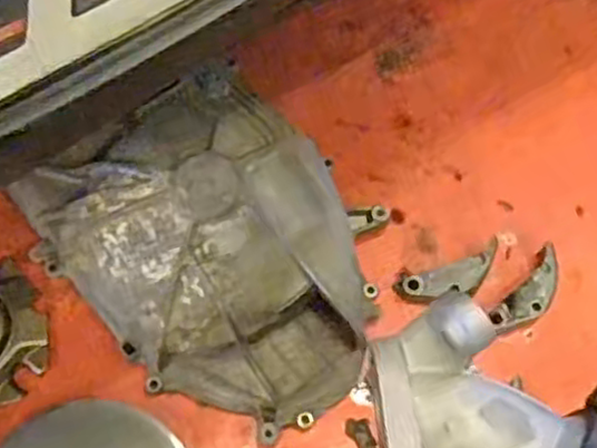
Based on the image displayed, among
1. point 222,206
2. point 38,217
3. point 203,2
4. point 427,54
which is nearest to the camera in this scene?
point 203,2

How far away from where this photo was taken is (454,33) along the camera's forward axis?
0.736 meters

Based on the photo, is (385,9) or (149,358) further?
(385,9)

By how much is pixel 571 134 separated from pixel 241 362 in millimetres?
364

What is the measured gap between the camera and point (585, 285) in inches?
25.11

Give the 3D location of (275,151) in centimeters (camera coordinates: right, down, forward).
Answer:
(-1.7, -5.4, 57.5)

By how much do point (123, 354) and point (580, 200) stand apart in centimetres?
40.6

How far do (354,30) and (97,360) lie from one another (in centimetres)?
37.5

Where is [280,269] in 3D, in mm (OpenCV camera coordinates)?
(-13, 32, 559)

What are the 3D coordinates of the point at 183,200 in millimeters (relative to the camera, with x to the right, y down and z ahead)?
(-82, -17, 554)

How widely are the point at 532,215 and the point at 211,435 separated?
325 mm

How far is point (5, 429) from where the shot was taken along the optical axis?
0.574 metres

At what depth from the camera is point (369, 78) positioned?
0.714m

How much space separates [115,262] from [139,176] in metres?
0.065

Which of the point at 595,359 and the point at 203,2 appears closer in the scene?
the point at 203,2

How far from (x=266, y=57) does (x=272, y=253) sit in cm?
22.3

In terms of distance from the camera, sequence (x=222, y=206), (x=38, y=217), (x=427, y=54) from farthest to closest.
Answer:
1. (x=427, y=54)
2. (x=38, y=217)
3. (x=222, y=206)

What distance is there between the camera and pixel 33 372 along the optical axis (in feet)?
1.937

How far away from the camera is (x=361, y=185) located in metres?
0.673

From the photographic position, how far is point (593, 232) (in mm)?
661

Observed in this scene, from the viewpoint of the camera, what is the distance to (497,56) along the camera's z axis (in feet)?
2.398

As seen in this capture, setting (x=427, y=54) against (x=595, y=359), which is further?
(x=427, y=54)

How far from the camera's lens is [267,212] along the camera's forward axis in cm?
56.2
